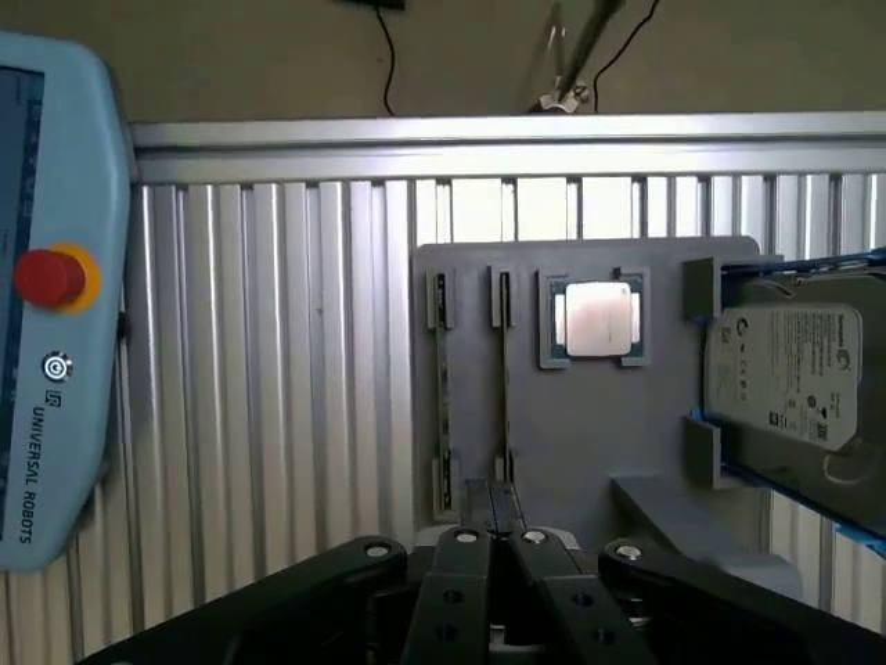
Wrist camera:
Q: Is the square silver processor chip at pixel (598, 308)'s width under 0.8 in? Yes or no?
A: No.
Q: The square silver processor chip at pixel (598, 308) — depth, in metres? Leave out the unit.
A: 0.31
